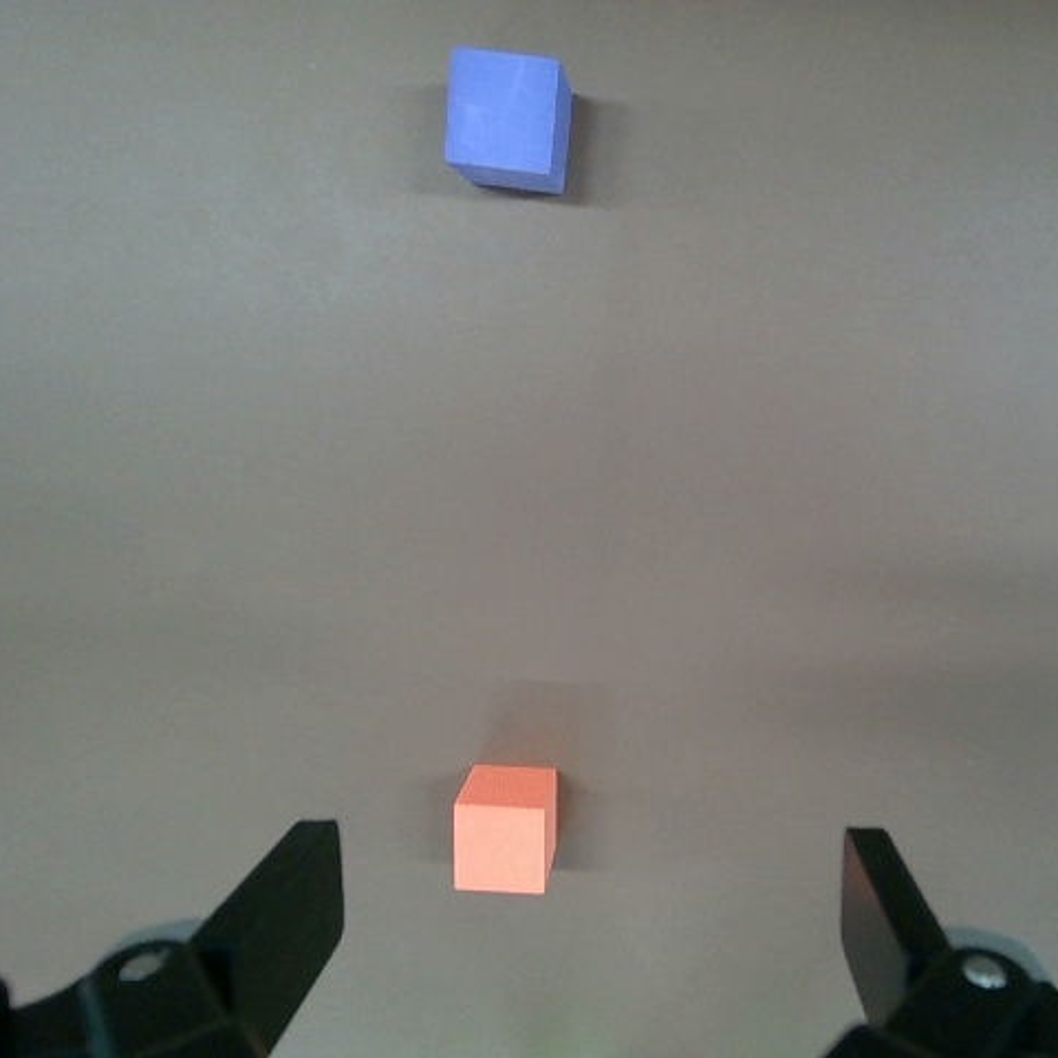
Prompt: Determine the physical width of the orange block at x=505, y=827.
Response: roughly 6.8 centimeters

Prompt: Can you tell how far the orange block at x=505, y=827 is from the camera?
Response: roughly 56.3 centimeters

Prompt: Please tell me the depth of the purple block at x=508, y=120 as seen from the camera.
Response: roughly 47.0 centimeters

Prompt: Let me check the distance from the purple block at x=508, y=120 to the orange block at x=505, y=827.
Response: roughly 43.4 centimeters

